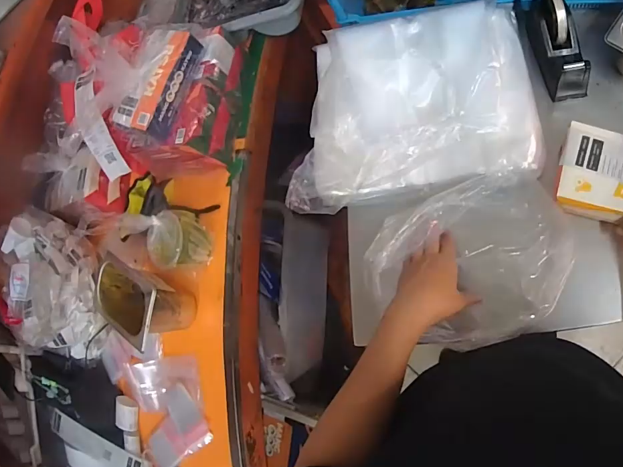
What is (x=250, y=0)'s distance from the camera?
27.22 inches

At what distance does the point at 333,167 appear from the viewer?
56.4 cm

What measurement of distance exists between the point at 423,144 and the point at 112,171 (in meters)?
0.582

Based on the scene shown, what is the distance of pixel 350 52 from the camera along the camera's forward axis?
1.974ft

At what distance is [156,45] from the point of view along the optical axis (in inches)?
24.71

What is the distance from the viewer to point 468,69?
500mm

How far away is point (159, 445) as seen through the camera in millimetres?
738

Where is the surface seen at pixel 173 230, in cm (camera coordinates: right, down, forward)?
(-22.5, 0.0, 63.9)

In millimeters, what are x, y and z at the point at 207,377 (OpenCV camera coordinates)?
(-202, 254, 698)

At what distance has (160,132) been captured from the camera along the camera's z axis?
24.96 inches

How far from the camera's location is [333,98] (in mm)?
584

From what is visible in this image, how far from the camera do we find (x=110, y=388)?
81.9 centimetres

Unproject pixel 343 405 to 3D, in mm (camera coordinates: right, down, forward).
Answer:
(23, 176, 398)

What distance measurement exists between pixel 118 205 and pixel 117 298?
0.755 feet
